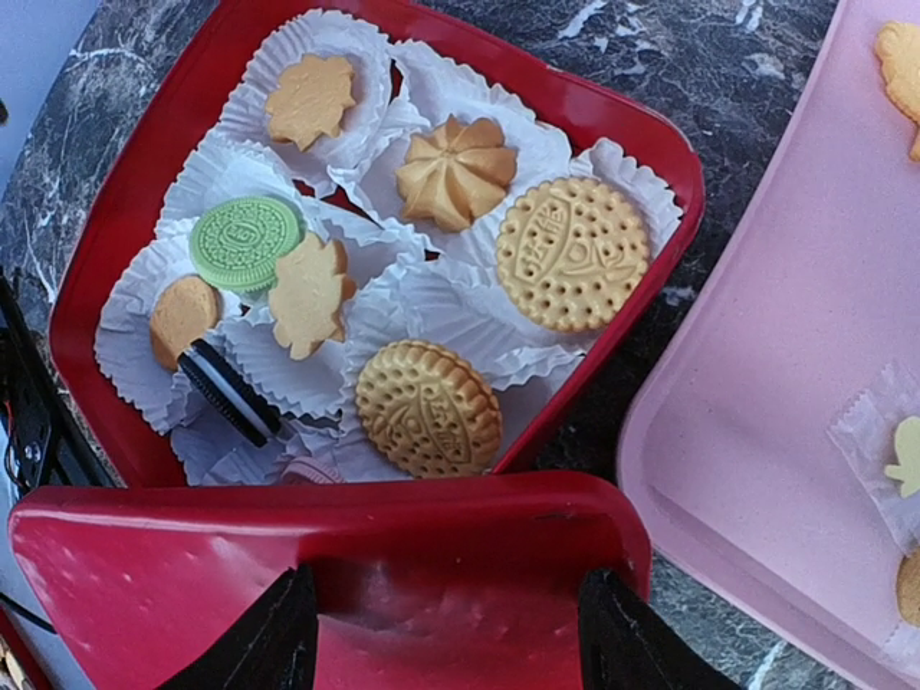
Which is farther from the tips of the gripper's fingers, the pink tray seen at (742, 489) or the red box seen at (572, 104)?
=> The red box.
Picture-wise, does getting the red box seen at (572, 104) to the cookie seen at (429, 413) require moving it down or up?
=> Down.
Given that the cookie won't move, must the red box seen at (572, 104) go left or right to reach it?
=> Left.
